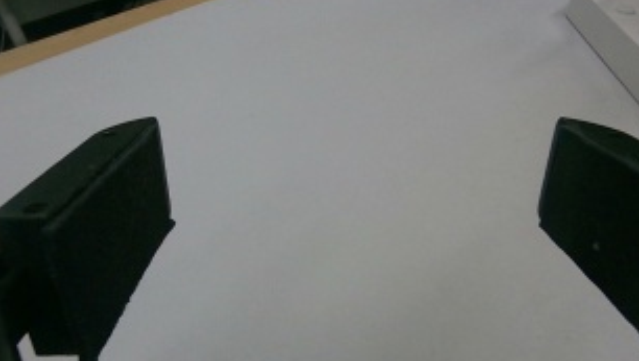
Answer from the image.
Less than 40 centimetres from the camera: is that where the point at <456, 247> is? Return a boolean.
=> True
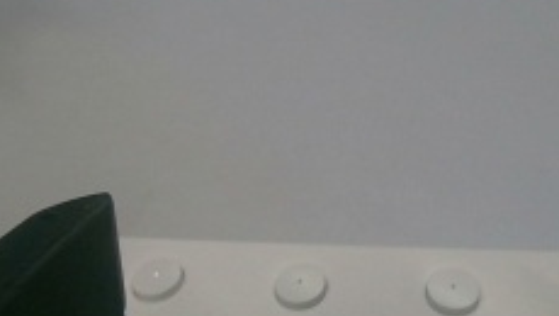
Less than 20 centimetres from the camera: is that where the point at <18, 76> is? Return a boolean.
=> False
